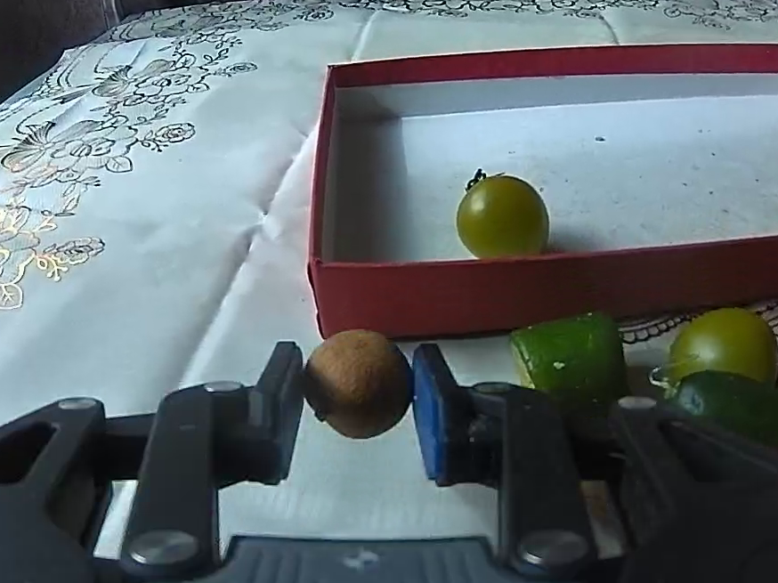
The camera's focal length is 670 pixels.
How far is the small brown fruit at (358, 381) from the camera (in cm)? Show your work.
Actual span ≈ 2.1 cm
Endpoints: (358, 330), (358, 438)
Span in the image = 438 − 330 = 108 px
Depth = focal length × actual span / span in the image = 670 × 2.1 / 108 = 13.0 cm
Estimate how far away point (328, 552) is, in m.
0.061
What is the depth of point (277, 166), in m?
0.342
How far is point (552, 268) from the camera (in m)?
0.203
